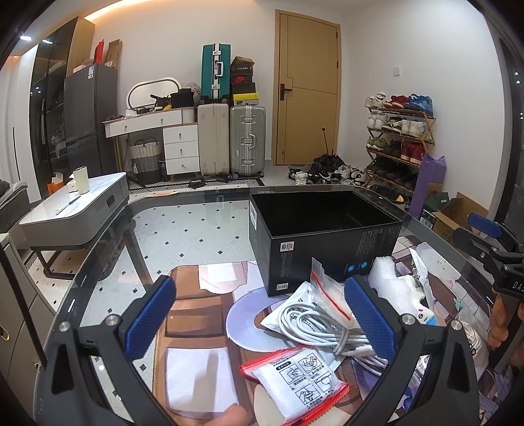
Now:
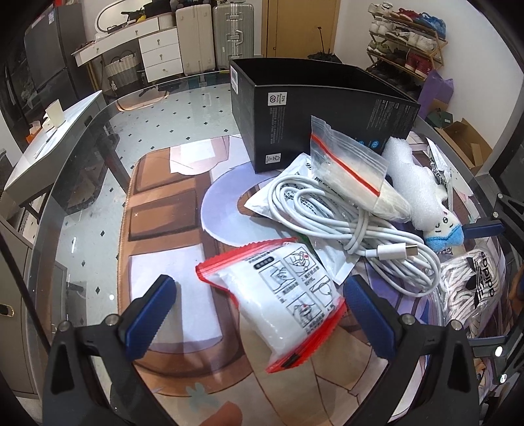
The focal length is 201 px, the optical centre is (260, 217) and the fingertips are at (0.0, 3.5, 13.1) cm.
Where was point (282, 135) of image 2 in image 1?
[289, 270]
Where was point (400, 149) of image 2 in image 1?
[384, 267]
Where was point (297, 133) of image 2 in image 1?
[300, 267]
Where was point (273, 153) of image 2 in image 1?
[283, 283]
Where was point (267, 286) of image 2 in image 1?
[284, 380]
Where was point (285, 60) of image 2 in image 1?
[293, 194]
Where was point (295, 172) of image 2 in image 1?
[299, 298]
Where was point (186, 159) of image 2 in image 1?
[212, 279]
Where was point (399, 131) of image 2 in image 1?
[385, 249]
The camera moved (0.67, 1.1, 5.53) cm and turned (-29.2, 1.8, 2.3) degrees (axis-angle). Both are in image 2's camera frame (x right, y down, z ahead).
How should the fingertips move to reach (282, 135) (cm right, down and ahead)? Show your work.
Match in image 1: (289, 270)
Lens distortion: too large to triangulate
Depth ≈ 14.2 cm
Right of the camera ≈ 1.6 cm
Down from the camera ≈ -6.2 cm
From the fingertips = (right, down, depth) - fingertips = (1.6, -6.2, 14.2) - (0.0, 3.5, 13.1) = (1.6, -9.7, 1.1) cm
Between the fingers? no
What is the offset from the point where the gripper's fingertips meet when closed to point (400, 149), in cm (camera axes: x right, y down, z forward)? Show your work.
Match in image 1: (384, 267)
Lens distortion: too large to triangulate
Depth ≈ 14.3 cm
Right of the camera ≈ 12.7 cm
Down from the camera ≈ -6.1 cm
From the fingertips = (right, down, depth) - fingertips = (12.7, -6.1, 14.3) - (0.0, 3.5, 13.1) = (12.7, -9.6, 1.2) cm
Between the fingers? no
